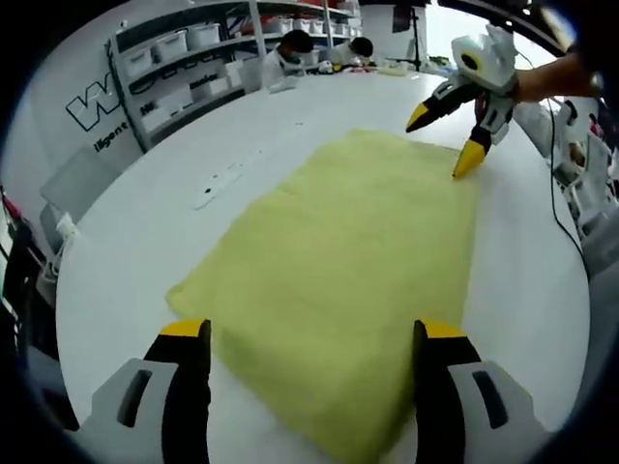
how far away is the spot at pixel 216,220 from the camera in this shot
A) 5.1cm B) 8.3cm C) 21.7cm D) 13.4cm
C
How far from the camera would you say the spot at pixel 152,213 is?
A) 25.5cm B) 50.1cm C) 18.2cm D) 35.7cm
A
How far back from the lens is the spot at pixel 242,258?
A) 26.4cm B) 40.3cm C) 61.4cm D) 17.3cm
D
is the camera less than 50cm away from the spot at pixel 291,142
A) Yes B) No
A
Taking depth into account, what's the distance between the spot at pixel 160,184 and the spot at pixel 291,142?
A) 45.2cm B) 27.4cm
B
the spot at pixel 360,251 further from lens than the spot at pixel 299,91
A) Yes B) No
B
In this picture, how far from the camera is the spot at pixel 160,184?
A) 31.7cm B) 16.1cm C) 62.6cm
A
